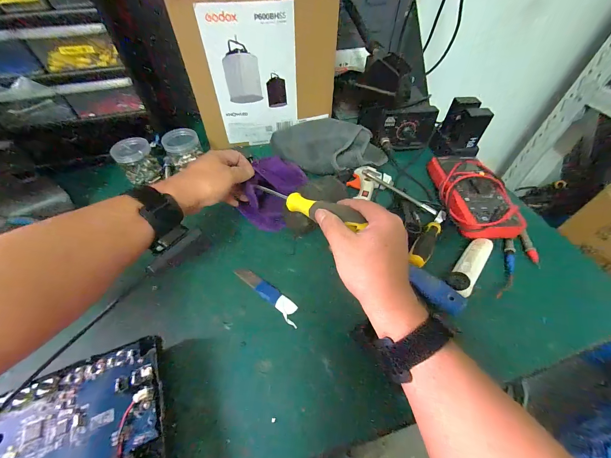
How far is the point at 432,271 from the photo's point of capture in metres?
0.36

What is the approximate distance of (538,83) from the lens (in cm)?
95.6

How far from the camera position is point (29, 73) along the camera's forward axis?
15.84 inches

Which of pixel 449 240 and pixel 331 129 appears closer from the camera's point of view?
pixel 449 240

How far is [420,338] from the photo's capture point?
0.655ft

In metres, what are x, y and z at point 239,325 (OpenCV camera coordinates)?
(-0.084, 0.123, 0.332)

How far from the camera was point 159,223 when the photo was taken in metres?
0.27

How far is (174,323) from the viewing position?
328mm

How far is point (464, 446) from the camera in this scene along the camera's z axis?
0.580 ft

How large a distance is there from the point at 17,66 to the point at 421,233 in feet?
2.19

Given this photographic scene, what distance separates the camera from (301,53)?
452mm

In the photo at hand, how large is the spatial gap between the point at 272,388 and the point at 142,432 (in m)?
0.13

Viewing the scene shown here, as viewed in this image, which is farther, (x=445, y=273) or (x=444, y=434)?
(x=445, y=273)

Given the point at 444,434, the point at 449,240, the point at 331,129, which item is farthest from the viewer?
the point at 331,129

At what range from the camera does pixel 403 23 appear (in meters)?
0.63

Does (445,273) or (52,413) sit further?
(445,273)

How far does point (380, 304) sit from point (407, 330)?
0.03 meters

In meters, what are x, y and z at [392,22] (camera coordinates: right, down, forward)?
(0.207, -0.490, 0.618)

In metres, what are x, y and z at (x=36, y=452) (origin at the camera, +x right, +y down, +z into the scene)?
(-0.243, 0.203, 0.236)

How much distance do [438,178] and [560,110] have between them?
0.95 meters

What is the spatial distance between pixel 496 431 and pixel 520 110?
1232 millimetres

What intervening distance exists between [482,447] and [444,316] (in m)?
0.15

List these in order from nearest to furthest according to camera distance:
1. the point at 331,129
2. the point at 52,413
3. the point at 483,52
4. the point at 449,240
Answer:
1. the point at 52,413
2. the point at 449,240
3. the point at 331,129
4. the point at 483,52
